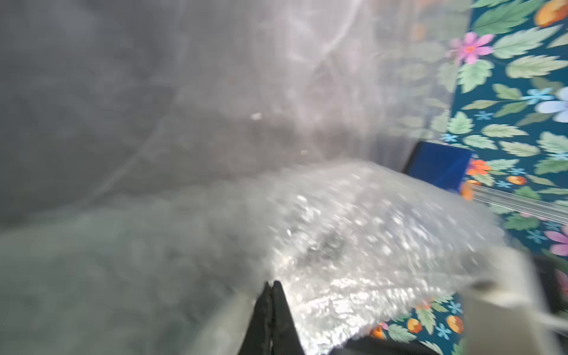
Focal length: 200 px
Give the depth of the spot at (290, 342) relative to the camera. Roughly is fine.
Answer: 0.06 m.
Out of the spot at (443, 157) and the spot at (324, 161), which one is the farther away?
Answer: The spot at (443, 157).
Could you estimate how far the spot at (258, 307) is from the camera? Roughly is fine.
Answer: 0.08 m.
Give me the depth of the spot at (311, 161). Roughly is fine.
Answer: 0.12 m.
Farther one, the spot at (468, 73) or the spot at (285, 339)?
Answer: The spot at (468, 73).
